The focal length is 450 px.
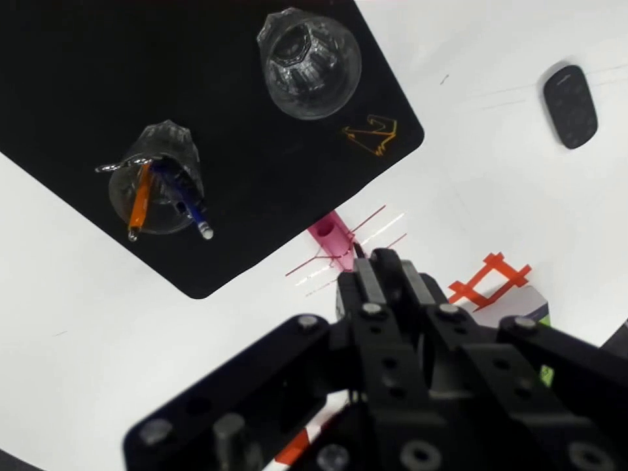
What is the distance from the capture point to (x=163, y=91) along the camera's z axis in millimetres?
447

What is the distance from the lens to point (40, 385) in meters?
0.632

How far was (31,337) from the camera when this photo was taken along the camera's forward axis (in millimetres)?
581

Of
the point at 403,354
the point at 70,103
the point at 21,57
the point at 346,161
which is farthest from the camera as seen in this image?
the point at 346,161

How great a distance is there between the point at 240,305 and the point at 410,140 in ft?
1.047

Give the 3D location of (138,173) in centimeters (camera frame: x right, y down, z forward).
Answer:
(-14.3, -5.1, 35.8)

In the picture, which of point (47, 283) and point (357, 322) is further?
point (47, 283)

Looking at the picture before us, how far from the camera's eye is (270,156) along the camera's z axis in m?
0.514

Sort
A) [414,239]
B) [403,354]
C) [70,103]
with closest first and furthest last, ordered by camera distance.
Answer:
[403,354] → [70,103] → [414,239]

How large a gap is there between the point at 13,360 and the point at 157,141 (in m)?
0.426

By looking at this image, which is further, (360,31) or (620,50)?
(620,50)

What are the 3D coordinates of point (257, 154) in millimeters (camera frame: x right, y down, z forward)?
(-65, -93, 508)

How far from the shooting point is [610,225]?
0.710 meters

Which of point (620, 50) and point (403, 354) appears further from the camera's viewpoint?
point (620, 50)

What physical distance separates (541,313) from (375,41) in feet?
1.664

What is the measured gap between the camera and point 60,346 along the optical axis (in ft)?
1.969

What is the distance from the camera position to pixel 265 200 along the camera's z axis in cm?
54.4

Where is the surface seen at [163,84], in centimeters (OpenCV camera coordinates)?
(-15.1, -15.2, 44.3)

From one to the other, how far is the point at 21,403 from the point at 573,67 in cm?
86.4

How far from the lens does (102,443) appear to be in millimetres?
733

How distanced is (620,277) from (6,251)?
928 millimetres

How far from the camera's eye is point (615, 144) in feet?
2.043

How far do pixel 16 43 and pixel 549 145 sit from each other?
0.614 meters
